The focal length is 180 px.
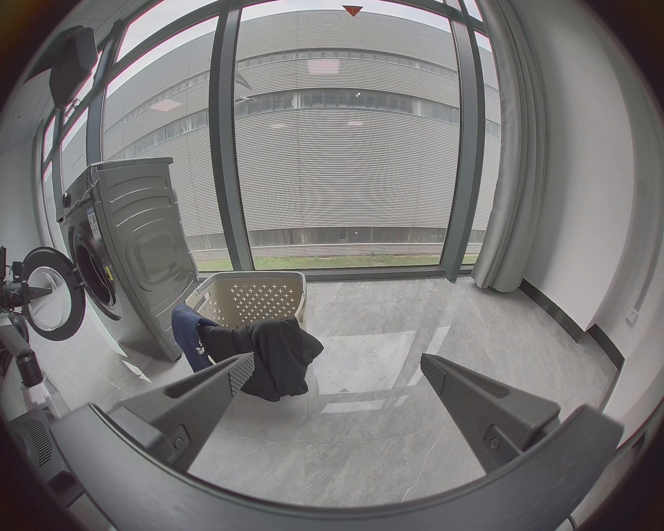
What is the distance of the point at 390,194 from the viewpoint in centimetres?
105.8

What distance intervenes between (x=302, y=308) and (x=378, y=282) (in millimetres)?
835

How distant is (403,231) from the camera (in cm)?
117.8

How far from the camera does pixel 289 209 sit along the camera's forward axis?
3.547 ft

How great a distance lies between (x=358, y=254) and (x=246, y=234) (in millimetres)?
782

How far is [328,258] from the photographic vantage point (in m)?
1.251

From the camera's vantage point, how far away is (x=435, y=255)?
1.277 m

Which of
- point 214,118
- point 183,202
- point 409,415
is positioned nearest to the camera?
point 409,415

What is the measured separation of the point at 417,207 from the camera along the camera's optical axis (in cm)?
110.0

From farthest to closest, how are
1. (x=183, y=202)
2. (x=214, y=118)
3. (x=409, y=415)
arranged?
(x=183, y=202) → (x=214, y=118) → (x=409, y=415)

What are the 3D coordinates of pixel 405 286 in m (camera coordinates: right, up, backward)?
(0.492, -0.142, -1.158)

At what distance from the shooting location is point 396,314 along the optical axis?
0.919m

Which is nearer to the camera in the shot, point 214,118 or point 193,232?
point 214,118

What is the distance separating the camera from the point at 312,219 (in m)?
1.119

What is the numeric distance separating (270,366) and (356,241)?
94.9 centimetres

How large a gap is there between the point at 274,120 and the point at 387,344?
1.310 meters

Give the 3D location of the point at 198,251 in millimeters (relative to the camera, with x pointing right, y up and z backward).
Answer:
(-1010, 107, -1161)

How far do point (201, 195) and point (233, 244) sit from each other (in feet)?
1.393

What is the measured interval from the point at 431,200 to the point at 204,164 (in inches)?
58.75

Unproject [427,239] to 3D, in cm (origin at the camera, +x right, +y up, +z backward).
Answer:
(69.3, 18.6, -121.1)

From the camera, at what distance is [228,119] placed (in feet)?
2.454

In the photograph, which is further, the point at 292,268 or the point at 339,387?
the point at 292,268

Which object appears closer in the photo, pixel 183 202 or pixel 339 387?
pixel 339 387
